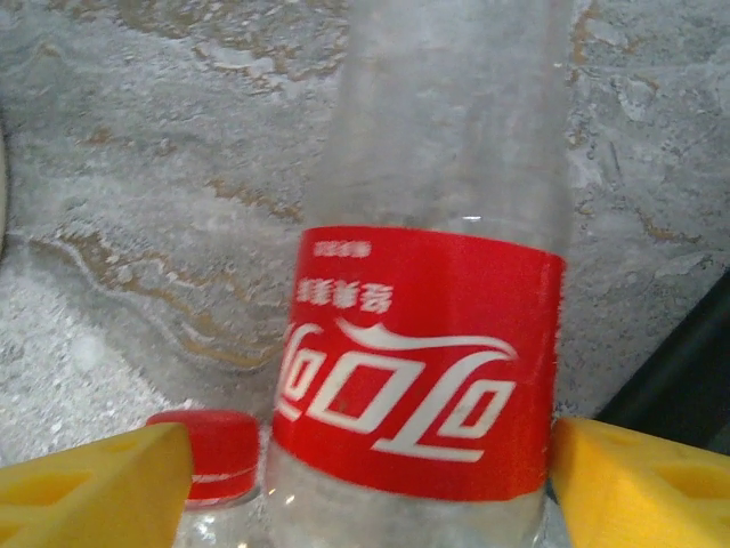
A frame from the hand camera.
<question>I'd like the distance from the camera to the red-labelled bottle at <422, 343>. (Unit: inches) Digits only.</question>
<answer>3.3</answer>
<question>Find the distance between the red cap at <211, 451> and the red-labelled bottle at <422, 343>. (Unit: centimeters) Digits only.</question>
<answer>6.1</answer>
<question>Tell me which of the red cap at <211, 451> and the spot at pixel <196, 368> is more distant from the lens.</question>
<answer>spot at pixel <196, 368></answer>
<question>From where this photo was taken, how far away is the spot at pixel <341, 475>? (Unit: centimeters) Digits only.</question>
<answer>8.7</answer>
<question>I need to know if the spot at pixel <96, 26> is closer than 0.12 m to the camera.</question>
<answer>No.</answer>
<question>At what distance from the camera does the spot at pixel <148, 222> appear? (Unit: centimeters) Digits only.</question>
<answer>14.9</answer>
